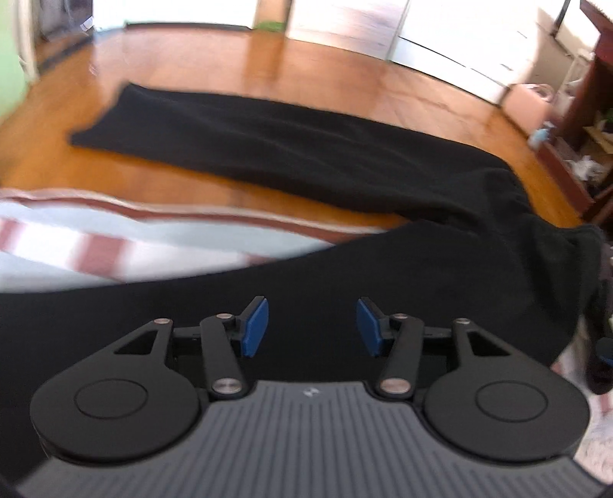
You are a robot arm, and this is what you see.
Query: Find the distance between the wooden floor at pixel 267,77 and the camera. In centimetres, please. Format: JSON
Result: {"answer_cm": 67.1}
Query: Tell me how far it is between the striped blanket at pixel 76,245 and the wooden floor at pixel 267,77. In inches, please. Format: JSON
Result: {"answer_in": 24.7}
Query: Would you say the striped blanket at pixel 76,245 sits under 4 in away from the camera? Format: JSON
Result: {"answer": false}
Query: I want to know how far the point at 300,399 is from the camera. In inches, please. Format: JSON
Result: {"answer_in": 2.4}
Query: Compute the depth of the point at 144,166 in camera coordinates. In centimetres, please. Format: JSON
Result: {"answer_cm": 38.5}
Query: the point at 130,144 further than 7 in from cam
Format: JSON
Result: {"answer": true}
